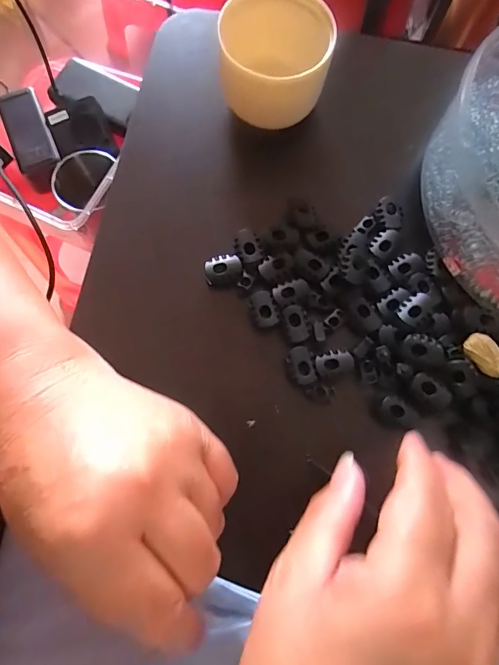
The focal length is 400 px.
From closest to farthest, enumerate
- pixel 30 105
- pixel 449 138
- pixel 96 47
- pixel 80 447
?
pixel 80 447, pixel 449 138, pixel 30 105, pixel 96 47

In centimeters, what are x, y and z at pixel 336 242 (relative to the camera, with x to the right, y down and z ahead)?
(5.3, -5.4, 24.5)

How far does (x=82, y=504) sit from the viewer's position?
0.133m

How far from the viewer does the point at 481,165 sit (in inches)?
8.44

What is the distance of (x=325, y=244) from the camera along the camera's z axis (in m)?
0.244

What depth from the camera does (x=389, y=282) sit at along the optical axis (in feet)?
0.784

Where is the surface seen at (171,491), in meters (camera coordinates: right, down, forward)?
(-0.028, 0.058, 0.148)

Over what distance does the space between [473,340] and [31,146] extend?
0.570 m

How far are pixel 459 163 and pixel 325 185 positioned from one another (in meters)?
0.216

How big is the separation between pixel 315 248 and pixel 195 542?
0.557 feet

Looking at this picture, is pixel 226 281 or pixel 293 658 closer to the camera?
pixel 293 658

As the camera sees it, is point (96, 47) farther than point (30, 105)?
Yes

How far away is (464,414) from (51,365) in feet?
0.710

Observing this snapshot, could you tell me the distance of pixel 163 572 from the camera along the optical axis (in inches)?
5.55

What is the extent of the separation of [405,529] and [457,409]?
0.116 m

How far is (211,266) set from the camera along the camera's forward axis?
0.238 metres

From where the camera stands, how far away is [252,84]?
0.232 metres

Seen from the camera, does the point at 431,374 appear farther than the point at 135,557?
Yes

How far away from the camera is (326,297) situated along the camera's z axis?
0.779 feet

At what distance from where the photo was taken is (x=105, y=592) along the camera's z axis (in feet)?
0.426

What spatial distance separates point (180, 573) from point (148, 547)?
17 millimetres

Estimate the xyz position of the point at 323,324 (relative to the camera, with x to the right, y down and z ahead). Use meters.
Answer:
(0.043, -0.005, 0.236)

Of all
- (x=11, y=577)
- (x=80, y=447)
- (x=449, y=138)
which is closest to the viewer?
(x=80, y=447)
